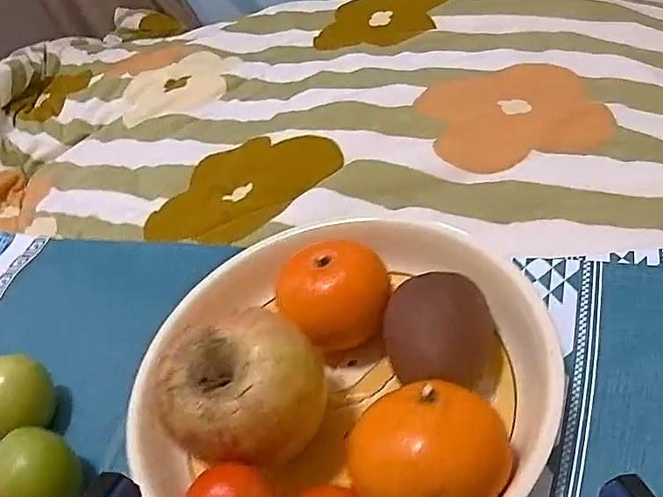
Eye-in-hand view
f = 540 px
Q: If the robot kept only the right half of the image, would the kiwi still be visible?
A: yes
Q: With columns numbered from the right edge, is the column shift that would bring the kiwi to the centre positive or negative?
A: positive
